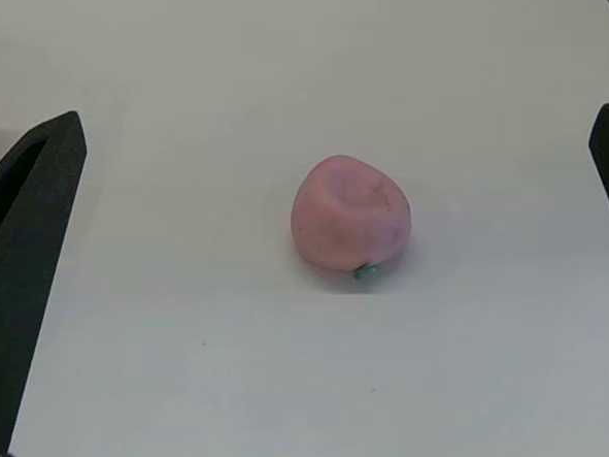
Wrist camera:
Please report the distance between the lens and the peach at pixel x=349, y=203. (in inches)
12.6 inches
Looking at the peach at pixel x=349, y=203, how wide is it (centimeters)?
5.8 centimeters
